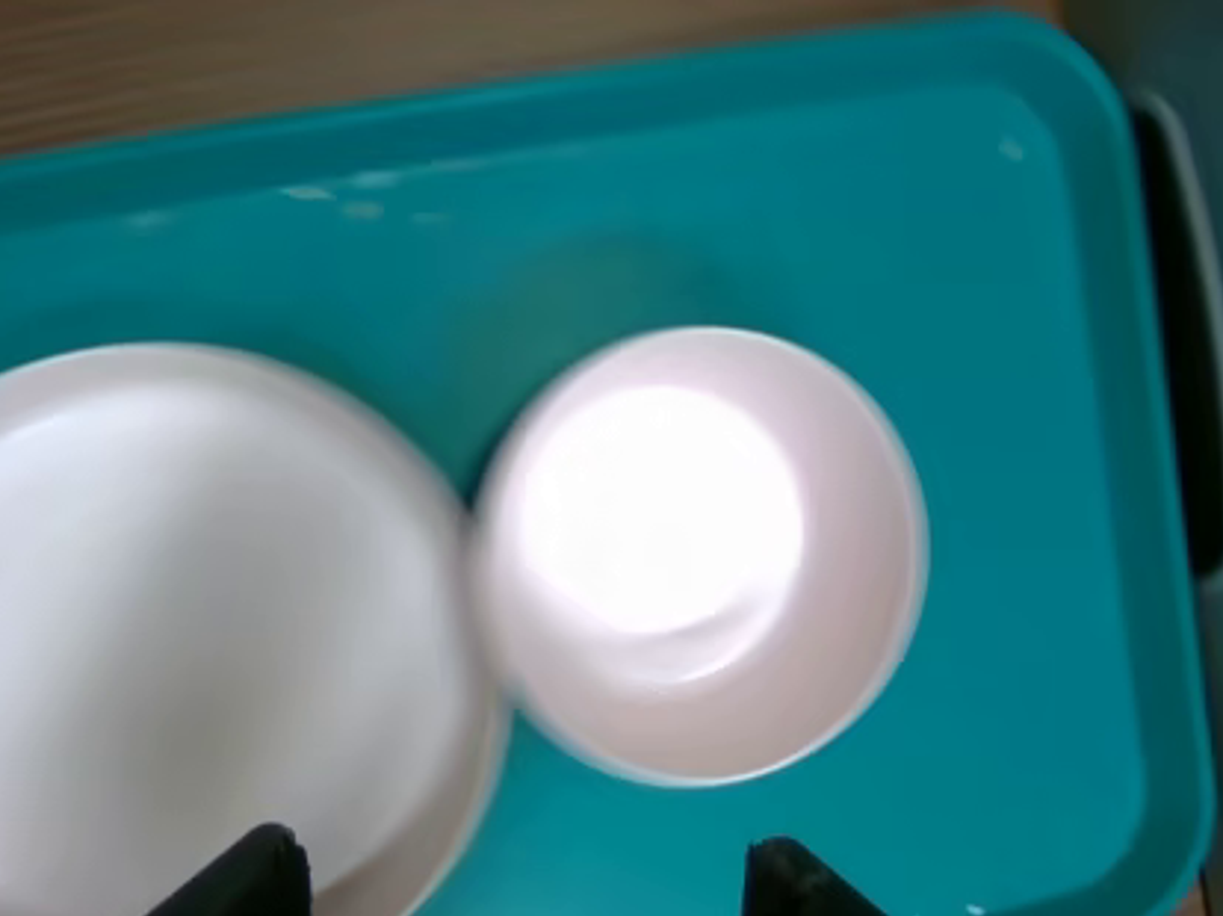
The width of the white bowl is 12.8 cm.
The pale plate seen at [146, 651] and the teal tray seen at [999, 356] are 27.9 cm apart.
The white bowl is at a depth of 29.2 cm.
